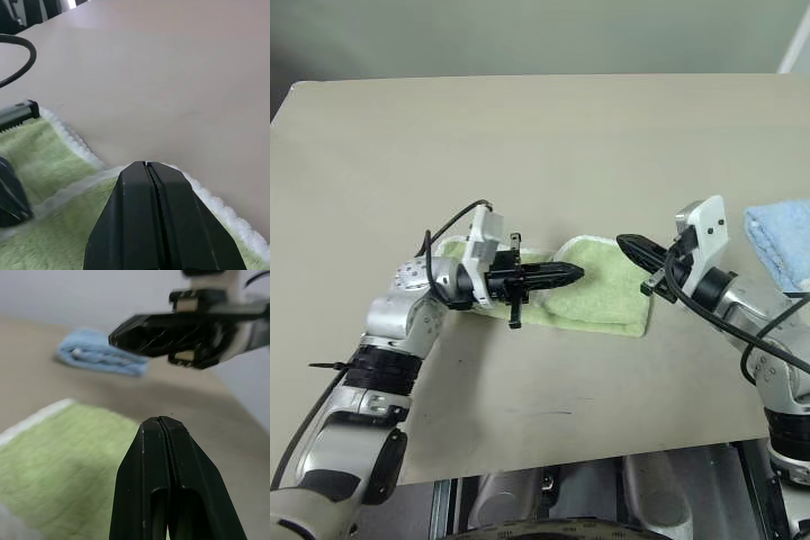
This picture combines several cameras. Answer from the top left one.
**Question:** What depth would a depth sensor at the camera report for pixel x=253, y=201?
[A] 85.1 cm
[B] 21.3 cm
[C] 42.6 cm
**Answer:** B

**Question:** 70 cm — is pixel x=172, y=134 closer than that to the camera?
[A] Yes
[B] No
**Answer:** A

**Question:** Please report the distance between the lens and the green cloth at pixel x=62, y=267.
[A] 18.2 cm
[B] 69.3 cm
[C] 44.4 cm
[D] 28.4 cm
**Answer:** A

